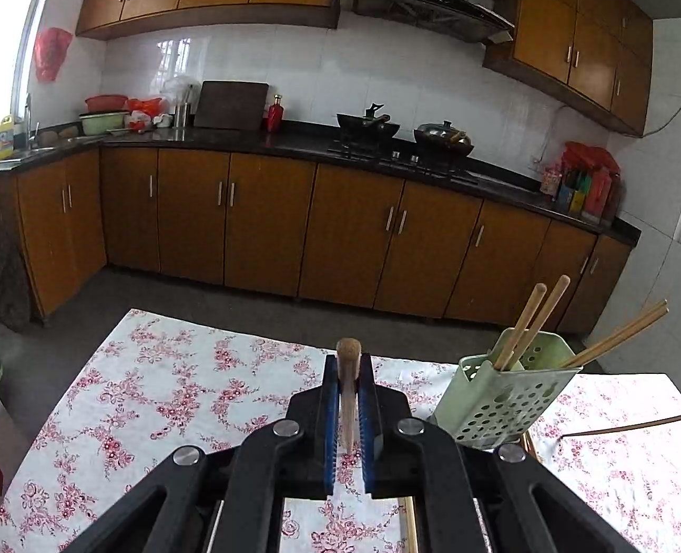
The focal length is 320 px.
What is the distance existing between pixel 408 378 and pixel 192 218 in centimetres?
133.3

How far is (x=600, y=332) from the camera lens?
1.624m

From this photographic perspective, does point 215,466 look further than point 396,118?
No

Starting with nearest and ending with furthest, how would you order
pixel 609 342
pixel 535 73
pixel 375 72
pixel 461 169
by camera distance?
pixel 609 342 < pixel 535 73 < pixel 375 72 < pixel 461 169

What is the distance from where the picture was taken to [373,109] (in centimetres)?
137.7

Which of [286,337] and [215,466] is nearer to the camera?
[215,466]

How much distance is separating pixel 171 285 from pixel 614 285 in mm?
2666

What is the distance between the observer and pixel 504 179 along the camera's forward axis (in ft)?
5.988

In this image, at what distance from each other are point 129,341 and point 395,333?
53.32 inches

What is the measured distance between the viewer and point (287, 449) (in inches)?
2.86

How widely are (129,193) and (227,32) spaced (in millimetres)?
1122

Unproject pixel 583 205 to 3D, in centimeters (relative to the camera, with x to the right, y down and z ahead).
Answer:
(153.8, -46.1, 159.9)

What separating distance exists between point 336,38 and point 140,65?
1303mm

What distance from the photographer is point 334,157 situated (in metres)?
1.285

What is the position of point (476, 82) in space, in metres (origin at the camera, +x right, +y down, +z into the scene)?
(0.804, -1.176, 1.573)

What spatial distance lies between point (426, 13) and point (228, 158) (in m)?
1.223

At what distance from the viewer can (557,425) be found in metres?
0.366

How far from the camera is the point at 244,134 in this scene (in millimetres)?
1547

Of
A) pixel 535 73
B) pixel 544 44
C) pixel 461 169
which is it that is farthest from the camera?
pixel 461 169

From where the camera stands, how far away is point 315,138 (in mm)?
1640

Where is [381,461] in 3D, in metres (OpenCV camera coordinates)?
(0.010, 0.046, 0.071)

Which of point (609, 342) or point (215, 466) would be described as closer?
point (215, 466)

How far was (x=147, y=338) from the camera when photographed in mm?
387
